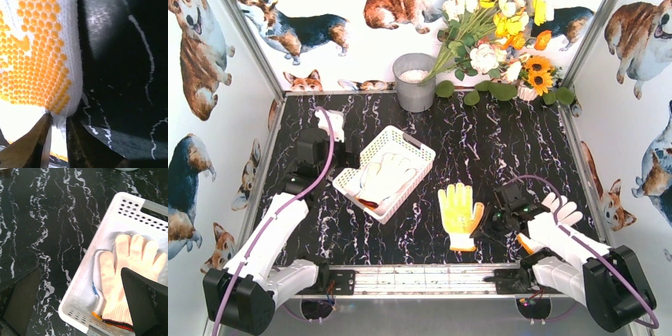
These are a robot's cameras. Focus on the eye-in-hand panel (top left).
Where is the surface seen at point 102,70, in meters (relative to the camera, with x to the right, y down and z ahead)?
(0.008, -0.006, 0.109)

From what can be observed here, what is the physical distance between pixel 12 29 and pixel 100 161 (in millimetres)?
72

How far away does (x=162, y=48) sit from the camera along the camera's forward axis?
0.288ft

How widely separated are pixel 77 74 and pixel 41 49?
0.02m

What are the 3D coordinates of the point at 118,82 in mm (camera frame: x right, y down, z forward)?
(15, -1, 110)

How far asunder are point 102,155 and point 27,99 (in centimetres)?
7.5

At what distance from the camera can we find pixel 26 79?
12.9cm

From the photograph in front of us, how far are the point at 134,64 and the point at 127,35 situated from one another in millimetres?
14

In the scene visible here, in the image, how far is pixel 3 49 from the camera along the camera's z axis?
0.12 meters

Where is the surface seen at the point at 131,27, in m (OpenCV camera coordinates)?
(0.017, -0.020, 0.087)

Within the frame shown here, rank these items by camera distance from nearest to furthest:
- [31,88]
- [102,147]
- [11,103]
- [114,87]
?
[102,147], [114,87], [31,88], [11,103]

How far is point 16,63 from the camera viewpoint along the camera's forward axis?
12.5 centimetres

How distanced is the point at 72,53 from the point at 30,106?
0.195 feet

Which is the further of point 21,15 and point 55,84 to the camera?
point 55,84

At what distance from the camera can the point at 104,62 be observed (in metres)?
0.10

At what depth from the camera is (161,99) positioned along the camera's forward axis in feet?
0.34

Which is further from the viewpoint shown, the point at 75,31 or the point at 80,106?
the point at 80,106

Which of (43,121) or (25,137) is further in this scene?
(43,121)

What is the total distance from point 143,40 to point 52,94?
0.195 feet

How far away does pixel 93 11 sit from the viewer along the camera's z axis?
8.9 cm

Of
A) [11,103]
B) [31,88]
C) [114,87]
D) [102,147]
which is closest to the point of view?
[102,147]

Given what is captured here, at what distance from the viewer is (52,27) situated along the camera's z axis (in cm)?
9.7

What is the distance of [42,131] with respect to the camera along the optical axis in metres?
0.11
